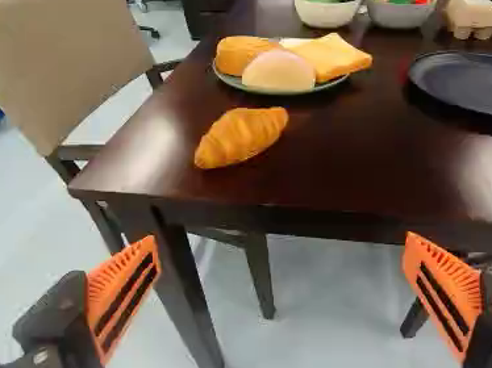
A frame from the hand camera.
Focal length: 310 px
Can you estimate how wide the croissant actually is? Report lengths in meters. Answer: That'd be about 0.065 m.
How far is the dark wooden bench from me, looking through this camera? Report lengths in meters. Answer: 0.378 m from the camera.
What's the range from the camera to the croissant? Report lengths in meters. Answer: Approximately 0.362 m.
